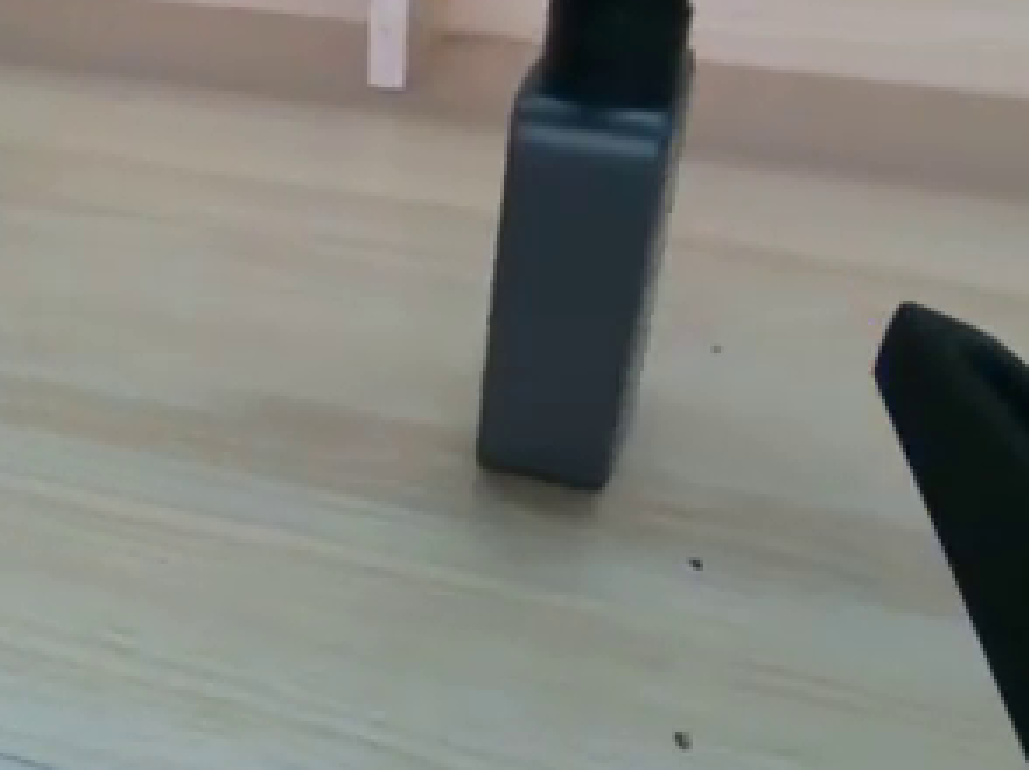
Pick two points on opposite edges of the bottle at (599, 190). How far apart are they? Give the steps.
Actual size ≈ 3.5 cm
Edges: (504, 173), (669, 204)
Size in the image = √((669 − 504)² + (204 − 173)²) = 168 px
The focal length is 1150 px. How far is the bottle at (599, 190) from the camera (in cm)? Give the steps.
Depth = focal length × actual size ÷ size in the image = 1150 × 3.5 ÷ 168 = 24.0 cm
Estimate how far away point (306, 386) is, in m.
0.32
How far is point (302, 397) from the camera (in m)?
0.31
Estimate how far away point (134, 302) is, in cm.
35.5
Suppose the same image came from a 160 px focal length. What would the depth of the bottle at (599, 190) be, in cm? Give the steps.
Depth = focal length × actual size ÷ size in the image = 160 × 3.5 ÷ 168 = 3.3 cm
